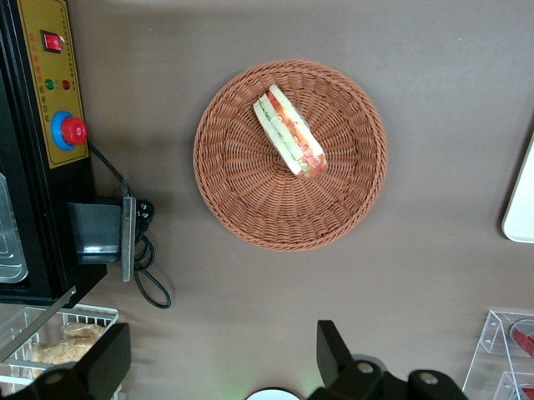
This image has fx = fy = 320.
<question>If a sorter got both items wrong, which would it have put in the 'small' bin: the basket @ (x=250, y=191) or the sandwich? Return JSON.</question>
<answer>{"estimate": "the basket"}</answer>
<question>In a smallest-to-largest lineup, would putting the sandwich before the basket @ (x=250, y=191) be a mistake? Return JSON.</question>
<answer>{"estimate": "no"}</answer>
